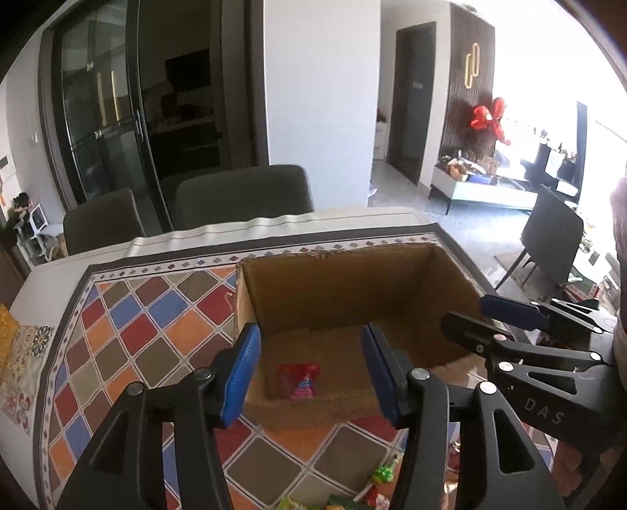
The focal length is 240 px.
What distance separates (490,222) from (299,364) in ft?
8.92

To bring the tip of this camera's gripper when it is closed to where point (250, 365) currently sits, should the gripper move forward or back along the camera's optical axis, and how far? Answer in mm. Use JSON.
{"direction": "back", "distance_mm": 29}

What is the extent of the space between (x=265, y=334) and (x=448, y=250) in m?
0.44

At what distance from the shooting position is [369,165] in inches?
52.04

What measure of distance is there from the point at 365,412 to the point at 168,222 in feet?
5.34

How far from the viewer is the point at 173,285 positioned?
16.58 inches

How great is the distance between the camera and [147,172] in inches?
45.21

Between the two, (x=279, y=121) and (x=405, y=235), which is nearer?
(x=405, y=235)

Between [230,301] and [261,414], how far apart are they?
10.36 inches

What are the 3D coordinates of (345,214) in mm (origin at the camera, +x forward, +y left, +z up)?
(611, -91, 137)

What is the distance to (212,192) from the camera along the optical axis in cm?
56.9

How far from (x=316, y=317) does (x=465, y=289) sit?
0.19 meters

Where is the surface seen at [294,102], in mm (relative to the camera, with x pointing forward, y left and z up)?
(1008, 81, 823)

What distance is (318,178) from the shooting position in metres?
1.33

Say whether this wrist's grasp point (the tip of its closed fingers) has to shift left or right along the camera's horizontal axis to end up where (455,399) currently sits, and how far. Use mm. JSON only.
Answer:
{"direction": "right", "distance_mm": 53}

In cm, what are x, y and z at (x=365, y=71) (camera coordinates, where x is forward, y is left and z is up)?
(92.8, -28.5, 101.5)

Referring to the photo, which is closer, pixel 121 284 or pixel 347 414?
pixel 347 414

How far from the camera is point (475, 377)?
10.78 inches

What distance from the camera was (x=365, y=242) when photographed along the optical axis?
0.52 meters

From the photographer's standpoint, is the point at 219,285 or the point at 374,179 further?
the point at 374,179

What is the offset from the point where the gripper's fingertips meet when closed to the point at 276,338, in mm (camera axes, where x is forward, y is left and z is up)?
(197, 48, -66)

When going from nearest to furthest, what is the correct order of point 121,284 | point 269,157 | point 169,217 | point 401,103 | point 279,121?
point 121,284
point 279,121
point 269,157
point 169,217
point 401,103

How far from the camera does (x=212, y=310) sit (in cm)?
37.8

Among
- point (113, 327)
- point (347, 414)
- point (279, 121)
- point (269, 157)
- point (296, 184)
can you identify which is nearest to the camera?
point (347, 414)

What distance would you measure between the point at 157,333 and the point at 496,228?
2.81m

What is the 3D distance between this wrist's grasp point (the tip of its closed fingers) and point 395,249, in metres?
0.17

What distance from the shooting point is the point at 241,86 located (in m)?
1.01
